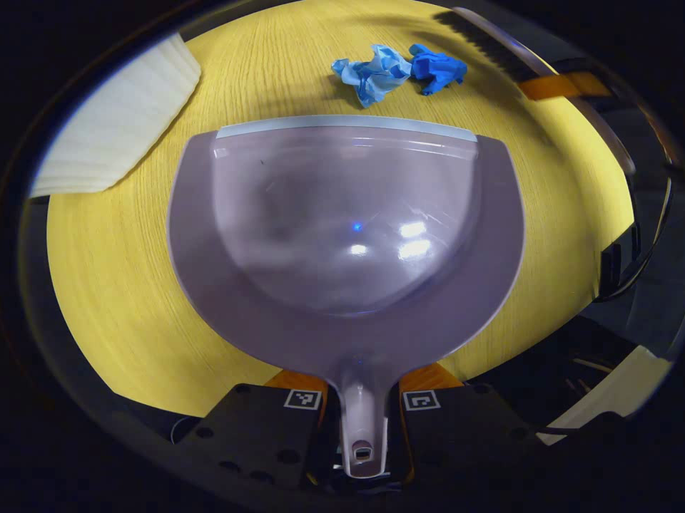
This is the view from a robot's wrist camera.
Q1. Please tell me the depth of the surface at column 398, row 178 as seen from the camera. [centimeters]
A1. The depth is 14.3 cm.

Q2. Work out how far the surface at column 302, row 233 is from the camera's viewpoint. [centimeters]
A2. Its depth is about 14.9 cm.

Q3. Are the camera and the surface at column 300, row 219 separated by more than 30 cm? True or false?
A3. false

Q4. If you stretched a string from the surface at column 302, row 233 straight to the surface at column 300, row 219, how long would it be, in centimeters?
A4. About 1.0 cm, straight-line.

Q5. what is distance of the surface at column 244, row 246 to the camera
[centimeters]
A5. Somewhere near 14.5 cm.

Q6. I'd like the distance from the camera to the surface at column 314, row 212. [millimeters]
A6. Around 148 mm.

